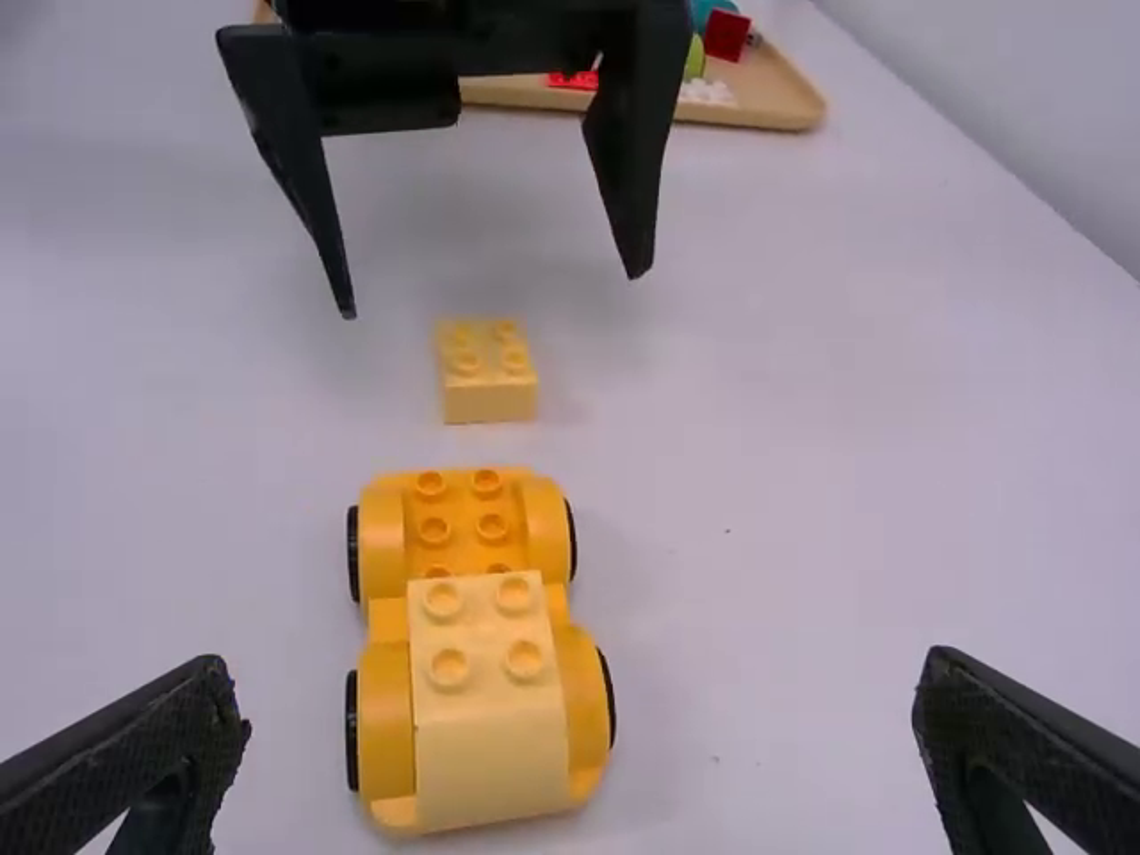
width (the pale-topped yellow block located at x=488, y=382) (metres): 0.03
